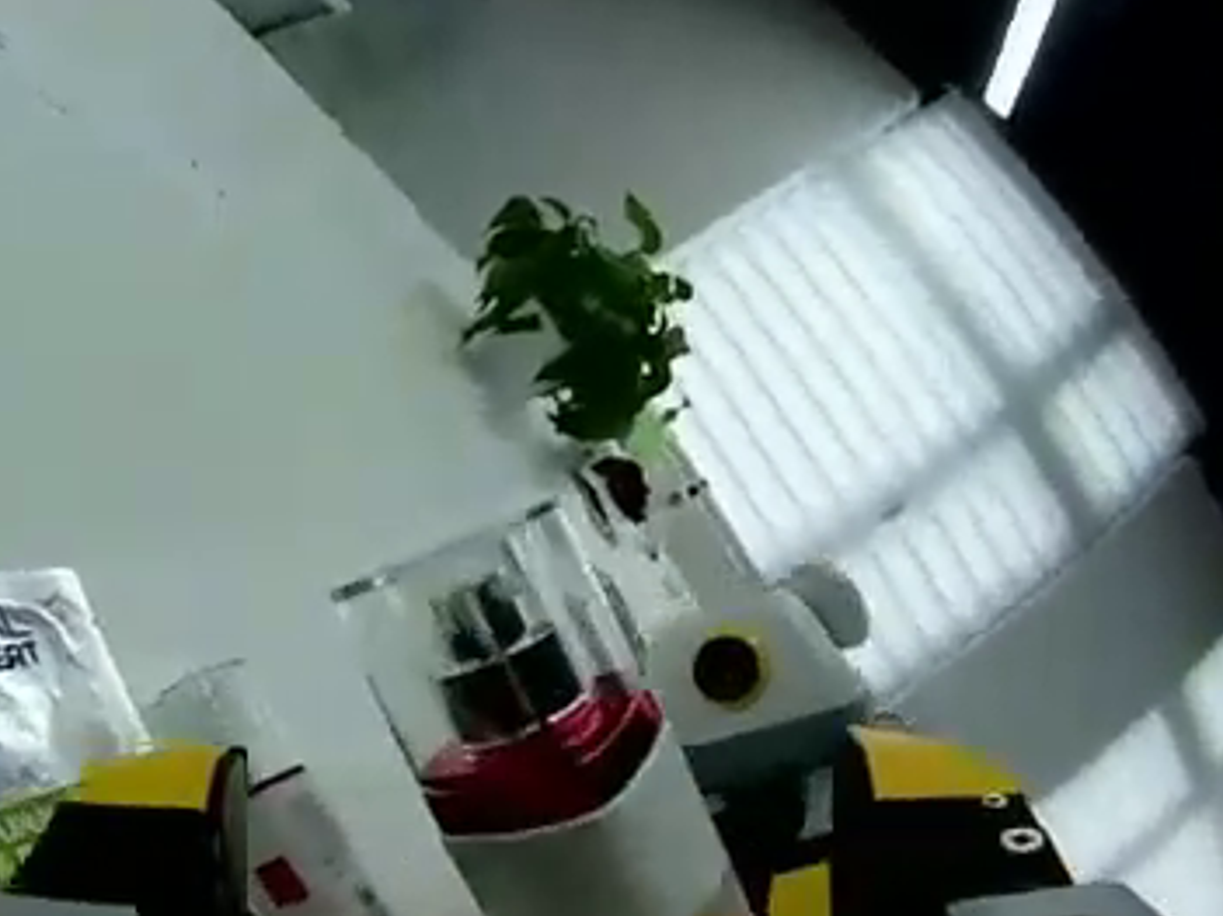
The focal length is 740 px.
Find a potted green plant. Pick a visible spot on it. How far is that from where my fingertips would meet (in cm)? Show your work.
Where the fingertips would meet: at (527, 692), depth ≈ 12.4 cm
Potted green plant: at (576, 290), depth ≈ 98.0 cm
Forward = object depth − fingertip depth = 98.0 − 12.4 = 85.6 cm
Right of the fingertips ≈ 4.9 cm
Down from the fingertips ≈ -20.9 cm
Straight-line distance = √(forward² + right² + down²) = √(85.6² + 4.9² + (-20.9)²) = 88.3 cm
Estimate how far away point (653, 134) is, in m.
2.71
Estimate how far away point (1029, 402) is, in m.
2.25
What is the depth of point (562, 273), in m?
1.00
